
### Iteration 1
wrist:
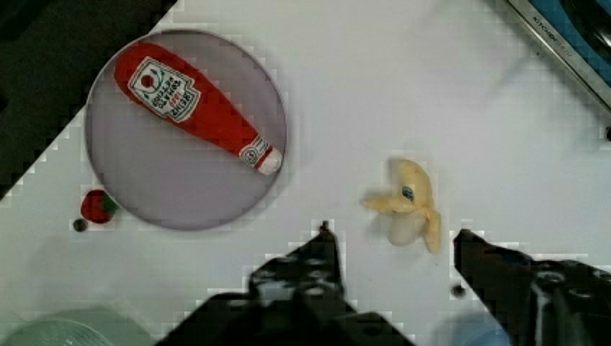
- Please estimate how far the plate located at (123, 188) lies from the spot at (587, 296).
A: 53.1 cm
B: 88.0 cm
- A
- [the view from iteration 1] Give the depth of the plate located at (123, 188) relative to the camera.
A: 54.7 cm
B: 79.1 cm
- A
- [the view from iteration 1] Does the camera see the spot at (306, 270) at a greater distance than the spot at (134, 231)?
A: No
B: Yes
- A

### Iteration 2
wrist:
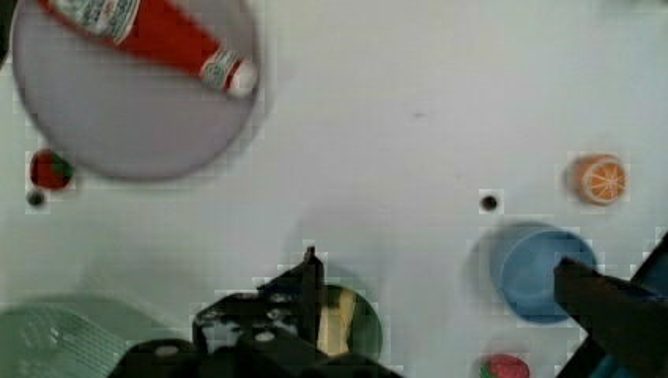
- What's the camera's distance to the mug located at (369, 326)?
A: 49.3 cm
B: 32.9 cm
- A
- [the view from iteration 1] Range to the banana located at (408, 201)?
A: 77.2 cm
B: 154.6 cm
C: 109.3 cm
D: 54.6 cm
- D
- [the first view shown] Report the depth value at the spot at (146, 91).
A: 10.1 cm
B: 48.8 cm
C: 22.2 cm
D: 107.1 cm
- B
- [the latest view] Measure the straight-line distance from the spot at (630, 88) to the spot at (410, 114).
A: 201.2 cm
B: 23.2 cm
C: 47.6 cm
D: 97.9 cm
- B
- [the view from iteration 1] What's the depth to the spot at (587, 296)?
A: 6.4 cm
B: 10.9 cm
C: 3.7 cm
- B
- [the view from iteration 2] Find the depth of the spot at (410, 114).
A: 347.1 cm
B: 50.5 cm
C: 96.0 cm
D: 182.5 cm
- B
